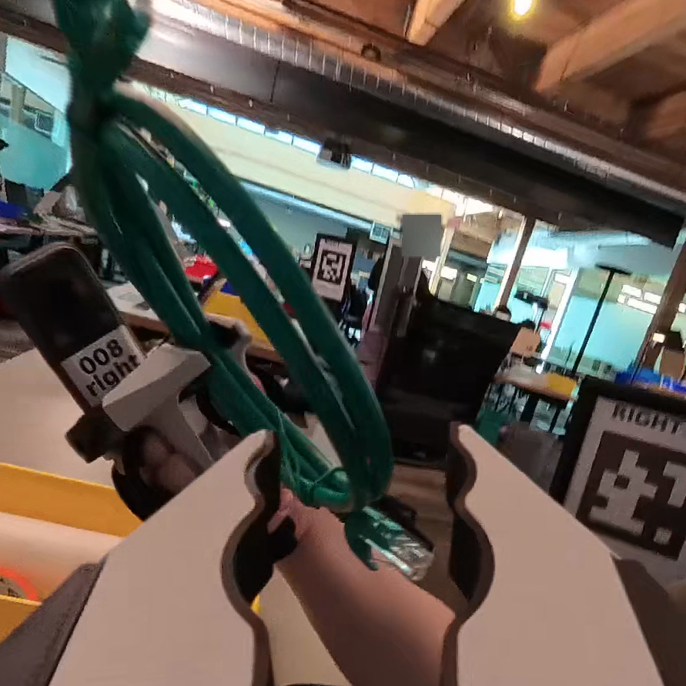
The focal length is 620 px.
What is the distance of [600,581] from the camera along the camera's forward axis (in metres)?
0.082

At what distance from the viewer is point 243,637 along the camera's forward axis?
7.4 centimetres

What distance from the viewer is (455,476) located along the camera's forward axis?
0.378 ft

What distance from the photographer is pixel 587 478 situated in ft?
2.907

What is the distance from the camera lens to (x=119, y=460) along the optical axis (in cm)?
29.1

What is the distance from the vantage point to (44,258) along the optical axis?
330 mm

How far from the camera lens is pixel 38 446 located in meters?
0.973

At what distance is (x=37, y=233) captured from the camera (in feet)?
15.558
